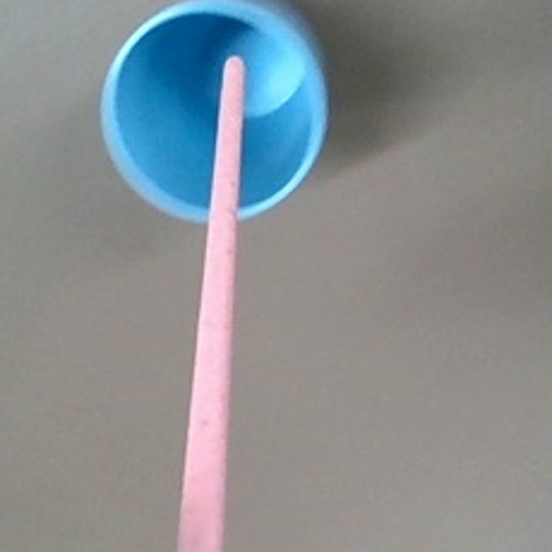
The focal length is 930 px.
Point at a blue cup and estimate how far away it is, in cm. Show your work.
Pixel: (164, 73)
Edges: (101, 114), (326, 101)
Span in pixels = sqrt((326 - 101)**2 + (114 - 101)**2) = 225 px
Physical span ~ 8.3 cm
Depth = focal length * physical span / span in pixels = 930 * 8.3 / 225 = 34.3 cm
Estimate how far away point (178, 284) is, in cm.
47.9
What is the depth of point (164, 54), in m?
0.36
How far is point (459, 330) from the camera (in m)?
0.48
